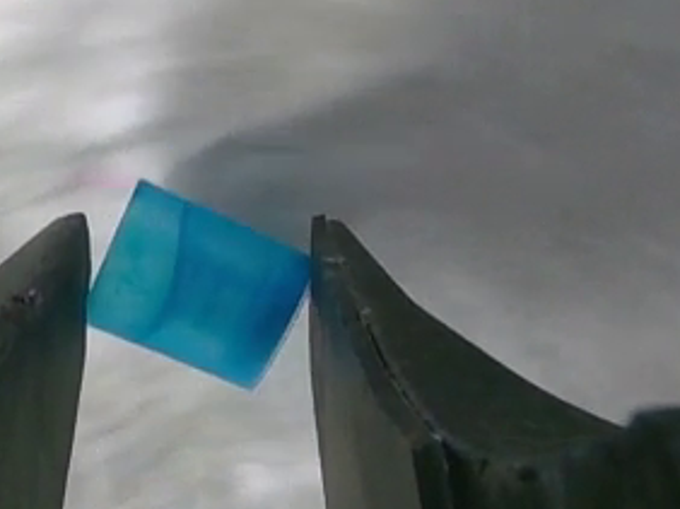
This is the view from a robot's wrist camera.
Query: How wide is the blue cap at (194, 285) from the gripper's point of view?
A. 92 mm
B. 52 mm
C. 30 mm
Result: C
